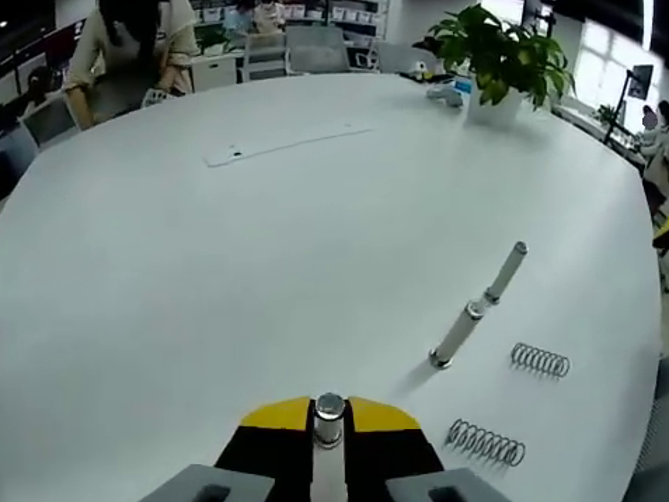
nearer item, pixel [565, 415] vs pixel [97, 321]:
pixel [565, 415]
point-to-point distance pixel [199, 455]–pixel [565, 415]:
0.247 m
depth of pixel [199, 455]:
0.125 m
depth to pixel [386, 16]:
4.875 m
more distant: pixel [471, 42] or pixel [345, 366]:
pixel [471, 42]
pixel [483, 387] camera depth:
0.165 m
